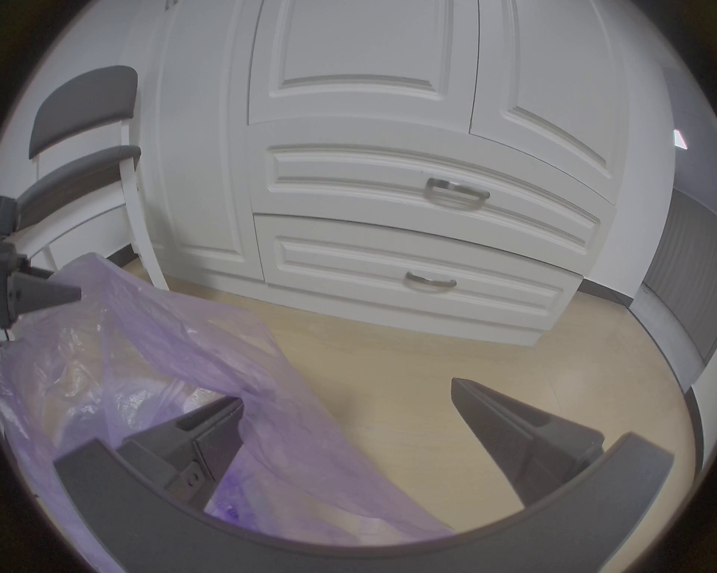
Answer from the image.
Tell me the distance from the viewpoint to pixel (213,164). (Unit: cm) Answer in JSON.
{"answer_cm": 32.3}
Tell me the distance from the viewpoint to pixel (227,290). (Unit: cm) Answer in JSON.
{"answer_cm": 54.6}
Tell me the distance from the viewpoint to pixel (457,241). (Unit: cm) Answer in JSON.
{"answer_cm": 33.5}
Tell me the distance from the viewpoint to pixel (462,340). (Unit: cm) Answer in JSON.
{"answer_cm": 47.7}
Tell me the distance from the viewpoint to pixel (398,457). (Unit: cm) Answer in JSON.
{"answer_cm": 25.2}
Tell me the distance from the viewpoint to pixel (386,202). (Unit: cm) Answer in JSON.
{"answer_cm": 32.0}
